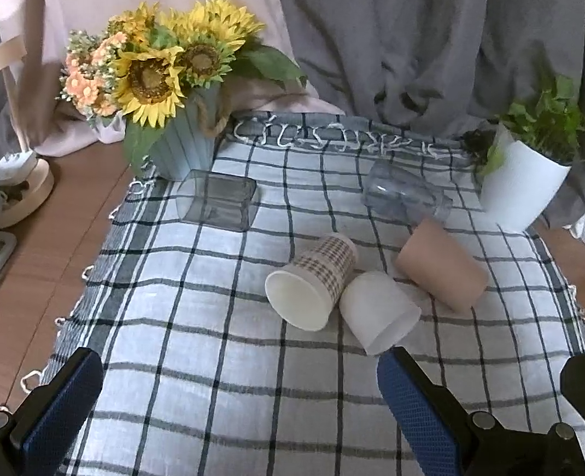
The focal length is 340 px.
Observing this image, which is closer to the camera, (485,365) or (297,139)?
(485,365)

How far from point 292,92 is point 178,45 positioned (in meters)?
0.299

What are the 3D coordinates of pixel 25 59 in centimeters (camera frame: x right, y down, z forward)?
(-49.1, -36.0, 42.4)

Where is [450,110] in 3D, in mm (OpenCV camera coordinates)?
(282, -220, 509)

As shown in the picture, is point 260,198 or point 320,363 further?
point 260,198

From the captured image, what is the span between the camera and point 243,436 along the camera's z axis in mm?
258

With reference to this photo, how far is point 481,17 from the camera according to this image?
369 millimetres

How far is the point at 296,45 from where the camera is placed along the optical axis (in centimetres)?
54.0

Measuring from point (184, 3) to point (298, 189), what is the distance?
1.171 ft

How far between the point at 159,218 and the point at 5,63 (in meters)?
0.348

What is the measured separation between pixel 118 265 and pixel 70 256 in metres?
0.088

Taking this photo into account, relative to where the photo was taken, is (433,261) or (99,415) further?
(433,261)

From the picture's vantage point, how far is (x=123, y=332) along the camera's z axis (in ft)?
1.030

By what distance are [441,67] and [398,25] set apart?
92 millimetres

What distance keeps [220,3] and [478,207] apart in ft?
1.710

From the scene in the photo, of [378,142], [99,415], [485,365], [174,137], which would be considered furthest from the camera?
[378,142]

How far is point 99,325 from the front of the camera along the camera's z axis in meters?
0.315

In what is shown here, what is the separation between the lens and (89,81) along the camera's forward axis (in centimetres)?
28.8

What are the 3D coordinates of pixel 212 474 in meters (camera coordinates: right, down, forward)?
(-0.060, 0.202, 0.230)

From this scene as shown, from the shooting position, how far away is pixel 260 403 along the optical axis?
28.2 cm

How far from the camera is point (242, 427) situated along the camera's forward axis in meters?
0.264

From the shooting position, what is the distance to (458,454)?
59mm

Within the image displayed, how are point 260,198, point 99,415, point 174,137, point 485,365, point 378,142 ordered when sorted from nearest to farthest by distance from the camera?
point 99,415, point 485,365, point 174,137, point 260,198, point 378,142
